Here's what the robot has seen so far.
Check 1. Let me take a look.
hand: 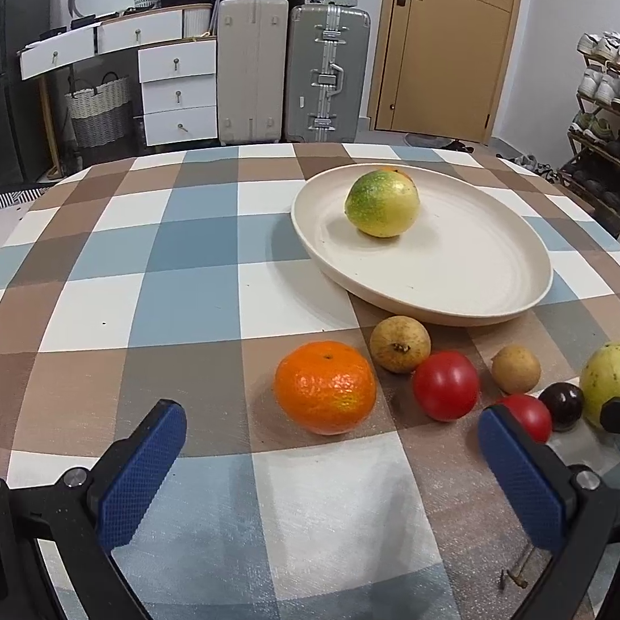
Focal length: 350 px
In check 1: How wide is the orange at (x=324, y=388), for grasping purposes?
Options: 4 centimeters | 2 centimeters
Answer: 4 centimeters
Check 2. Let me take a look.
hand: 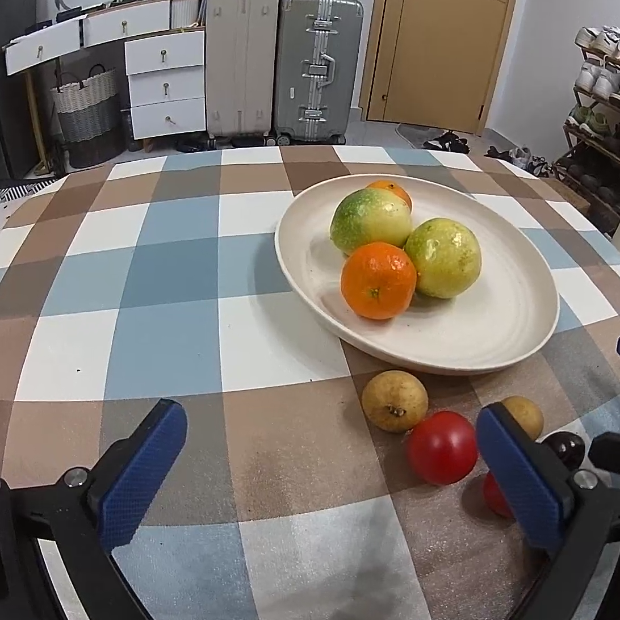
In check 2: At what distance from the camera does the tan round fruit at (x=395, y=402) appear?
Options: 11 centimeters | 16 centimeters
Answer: 16 centimeters
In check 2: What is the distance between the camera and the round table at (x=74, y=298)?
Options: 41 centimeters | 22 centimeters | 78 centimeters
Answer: 22 centimeters
